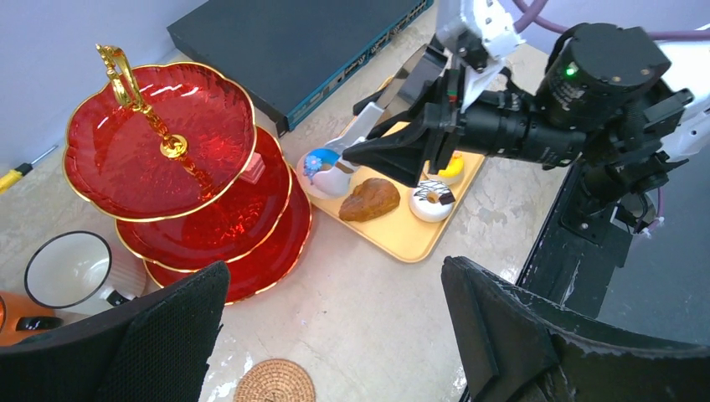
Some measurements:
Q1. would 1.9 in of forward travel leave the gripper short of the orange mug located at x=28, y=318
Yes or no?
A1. yes

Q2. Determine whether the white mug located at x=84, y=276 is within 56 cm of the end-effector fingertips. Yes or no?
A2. yes

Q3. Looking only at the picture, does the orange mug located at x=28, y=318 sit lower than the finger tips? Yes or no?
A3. Yes.

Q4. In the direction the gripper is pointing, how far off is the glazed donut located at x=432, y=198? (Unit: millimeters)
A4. Roughly 289 mm ahead of the tips.

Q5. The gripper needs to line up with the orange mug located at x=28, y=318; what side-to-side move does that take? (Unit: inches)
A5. Estimate: 14.2 in to the left.

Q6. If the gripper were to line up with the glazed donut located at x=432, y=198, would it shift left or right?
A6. Confirmed: right.

